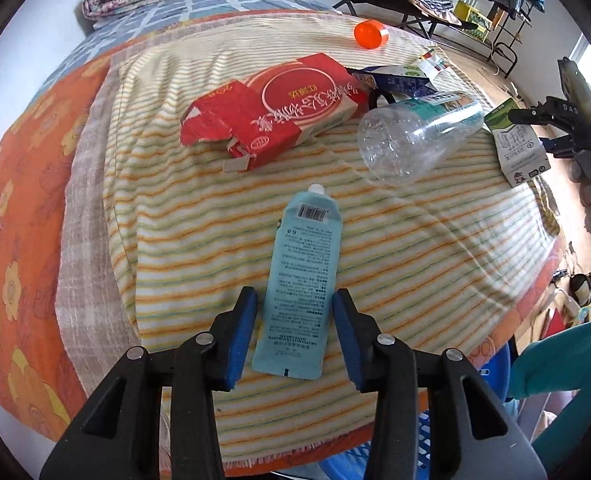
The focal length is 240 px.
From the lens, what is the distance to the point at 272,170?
15.0 centimetres

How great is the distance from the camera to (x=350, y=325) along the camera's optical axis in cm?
8.5

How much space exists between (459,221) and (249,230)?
0.158 meters

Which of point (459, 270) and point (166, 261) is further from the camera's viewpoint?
point (459, 270)

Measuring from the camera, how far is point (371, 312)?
0.129 m

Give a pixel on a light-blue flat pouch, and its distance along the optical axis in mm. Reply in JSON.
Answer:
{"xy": [307, 253], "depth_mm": 115}

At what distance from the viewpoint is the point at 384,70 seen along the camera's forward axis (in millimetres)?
134

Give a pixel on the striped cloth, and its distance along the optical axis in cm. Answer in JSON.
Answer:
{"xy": [200, 237], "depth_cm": 13.0}

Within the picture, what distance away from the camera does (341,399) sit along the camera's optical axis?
111mm

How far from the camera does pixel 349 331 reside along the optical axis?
85 mm

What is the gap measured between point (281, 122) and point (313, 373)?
146 millimetres

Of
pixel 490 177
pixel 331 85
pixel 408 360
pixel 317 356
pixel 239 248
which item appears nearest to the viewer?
pixel 408 360

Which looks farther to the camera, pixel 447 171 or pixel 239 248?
pixel 447 171

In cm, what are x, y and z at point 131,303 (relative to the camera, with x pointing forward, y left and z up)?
(10.6, 9.1, -3.6)

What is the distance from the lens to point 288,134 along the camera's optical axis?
133mm

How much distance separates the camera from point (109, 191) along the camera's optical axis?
5.11 inches

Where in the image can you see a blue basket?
(364, 451)

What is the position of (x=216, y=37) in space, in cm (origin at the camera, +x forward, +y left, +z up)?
(21.6, 10.5, 27.0)

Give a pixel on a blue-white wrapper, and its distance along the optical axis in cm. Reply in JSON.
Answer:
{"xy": [395, 81], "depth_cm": 13.3}

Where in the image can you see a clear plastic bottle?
(414, 142)

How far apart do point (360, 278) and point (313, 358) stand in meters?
0.053

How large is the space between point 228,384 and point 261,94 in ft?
0.545

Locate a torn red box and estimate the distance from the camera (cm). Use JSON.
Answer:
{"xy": [276, 106], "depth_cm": 13.8}
